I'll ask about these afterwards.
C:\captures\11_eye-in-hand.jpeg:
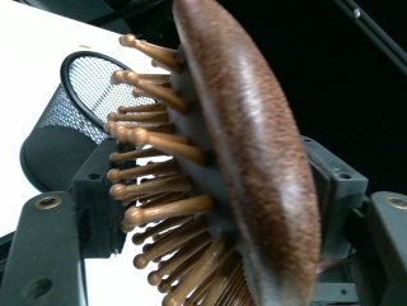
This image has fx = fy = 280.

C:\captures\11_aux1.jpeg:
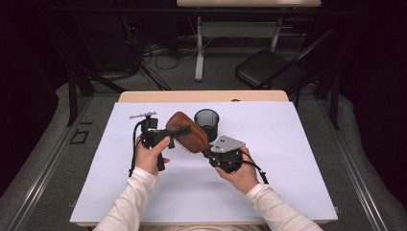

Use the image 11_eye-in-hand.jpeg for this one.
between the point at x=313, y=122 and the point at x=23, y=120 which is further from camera The point at x=313, y=122
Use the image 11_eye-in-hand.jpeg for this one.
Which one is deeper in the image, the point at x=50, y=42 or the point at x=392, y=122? The point at x=392, y=122
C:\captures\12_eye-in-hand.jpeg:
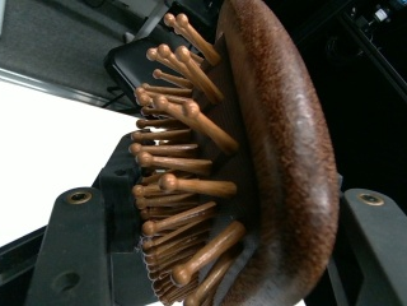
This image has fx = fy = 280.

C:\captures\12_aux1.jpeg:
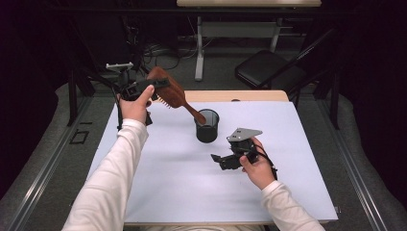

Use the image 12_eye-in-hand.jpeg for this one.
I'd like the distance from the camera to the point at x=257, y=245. About 2.5 in
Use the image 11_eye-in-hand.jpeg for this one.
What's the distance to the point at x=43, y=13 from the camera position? About 15.7 in
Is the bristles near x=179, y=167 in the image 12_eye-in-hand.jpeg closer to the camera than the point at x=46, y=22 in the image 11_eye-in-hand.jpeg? Yes
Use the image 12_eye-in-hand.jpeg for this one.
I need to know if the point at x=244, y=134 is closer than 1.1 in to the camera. No
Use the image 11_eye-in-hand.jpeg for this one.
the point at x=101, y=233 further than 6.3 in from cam No
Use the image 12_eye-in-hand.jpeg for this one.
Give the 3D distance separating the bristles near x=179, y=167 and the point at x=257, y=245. About 1.2 in
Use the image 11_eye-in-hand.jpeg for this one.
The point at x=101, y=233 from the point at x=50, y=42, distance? About 13.7 in
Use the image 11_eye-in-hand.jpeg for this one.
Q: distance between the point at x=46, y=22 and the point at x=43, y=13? About 0.9 in
